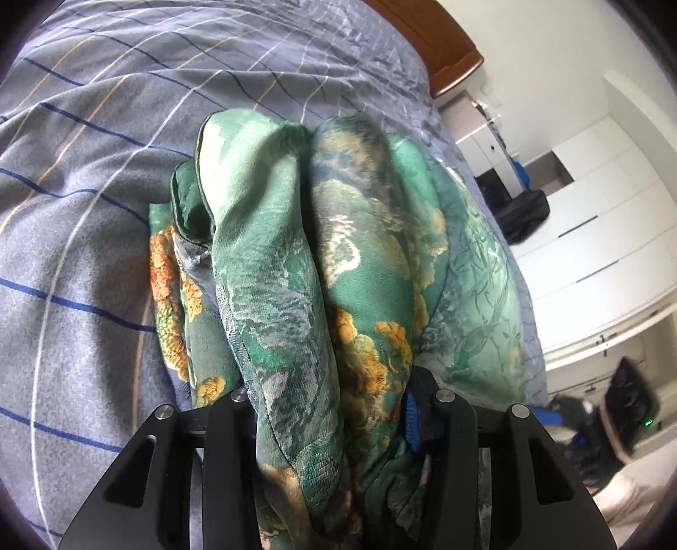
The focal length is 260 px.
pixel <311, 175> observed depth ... 9.5cm
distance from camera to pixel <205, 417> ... 6.7cm
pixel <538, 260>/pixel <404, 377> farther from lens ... pixel <538, 260>
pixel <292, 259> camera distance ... 7.7cm
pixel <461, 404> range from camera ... 6.9cm
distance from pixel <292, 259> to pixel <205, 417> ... 5.8cm
